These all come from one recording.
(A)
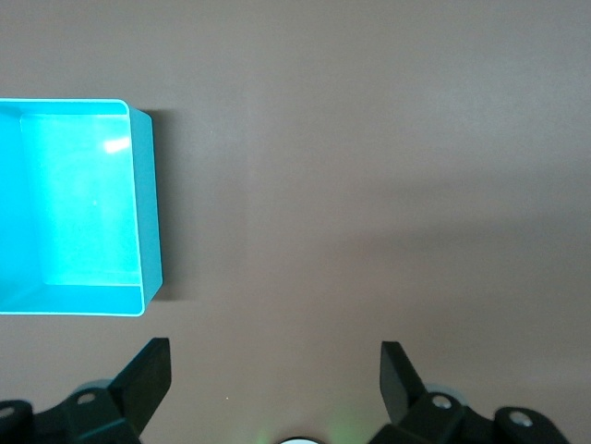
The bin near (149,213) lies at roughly 0.576 m from the camera.
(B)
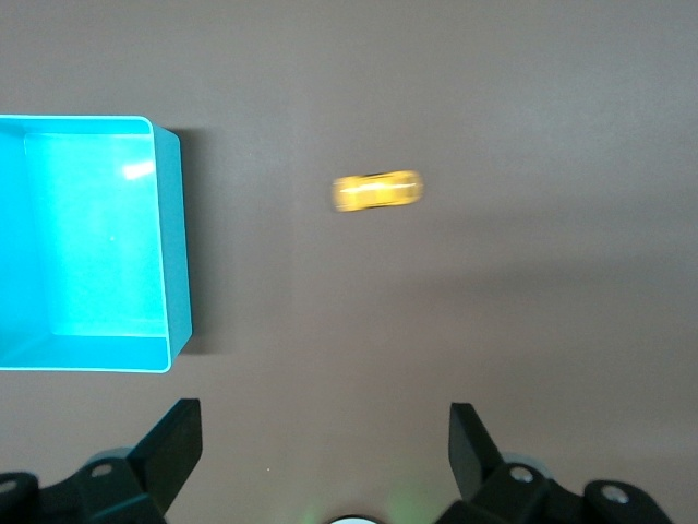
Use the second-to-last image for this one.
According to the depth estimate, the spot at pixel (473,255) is 0.629 m from the camera.
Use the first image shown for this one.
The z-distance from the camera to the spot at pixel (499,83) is 0.573 m.
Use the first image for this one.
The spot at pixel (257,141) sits 0.595 m from the camera.
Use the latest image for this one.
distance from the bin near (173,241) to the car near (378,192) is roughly 0.286 m
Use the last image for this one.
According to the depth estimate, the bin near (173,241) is 0.565 m from the camera.
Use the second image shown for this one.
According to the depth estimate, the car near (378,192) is 0.596 m from the camera.
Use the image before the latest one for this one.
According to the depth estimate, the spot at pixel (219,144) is 0.597 m from the camera.
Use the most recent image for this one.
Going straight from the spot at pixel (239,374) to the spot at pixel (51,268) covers 0.320 m.
